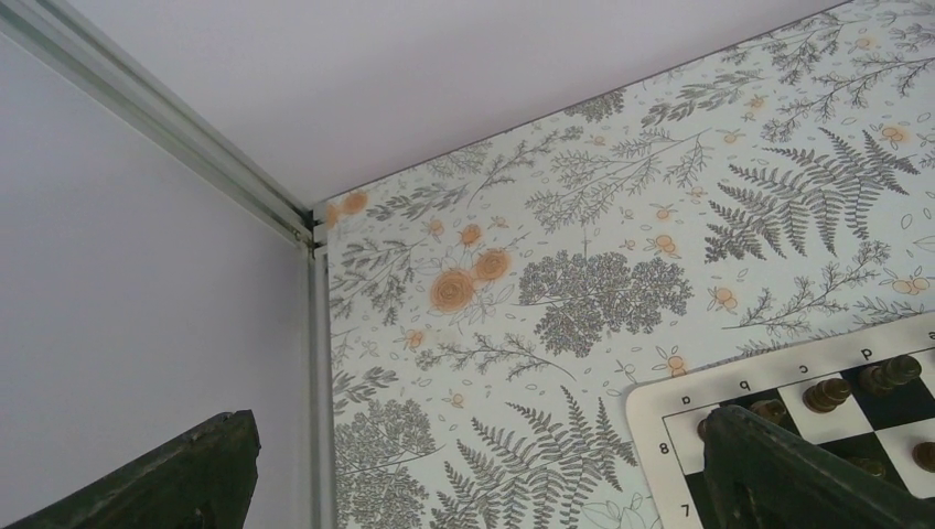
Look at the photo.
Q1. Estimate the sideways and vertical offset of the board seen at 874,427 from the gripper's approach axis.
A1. right 23.6 cm; down 13.4 cm

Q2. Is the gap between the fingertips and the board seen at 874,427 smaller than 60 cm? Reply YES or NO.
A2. YES

